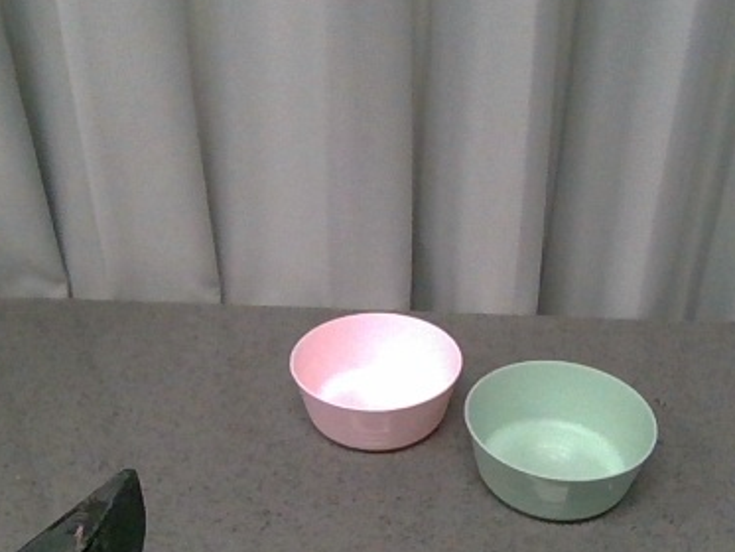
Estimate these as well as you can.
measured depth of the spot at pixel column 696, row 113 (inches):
24
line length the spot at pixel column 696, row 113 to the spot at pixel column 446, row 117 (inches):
8
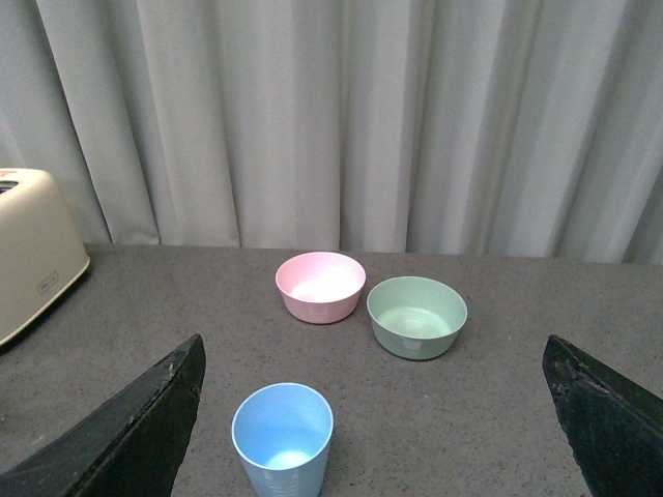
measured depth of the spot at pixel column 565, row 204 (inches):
26
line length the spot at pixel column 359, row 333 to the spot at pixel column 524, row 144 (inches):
15
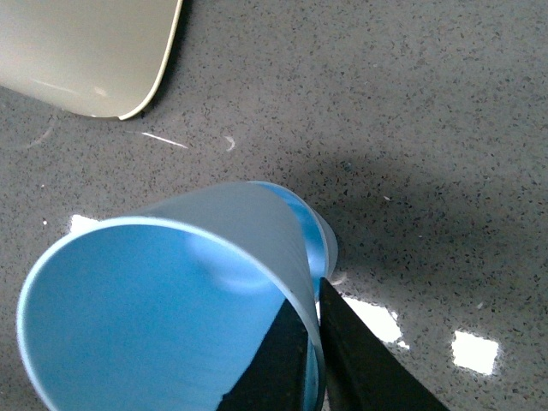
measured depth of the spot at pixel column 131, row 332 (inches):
5
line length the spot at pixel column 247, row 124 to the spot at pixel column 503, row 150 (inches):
7
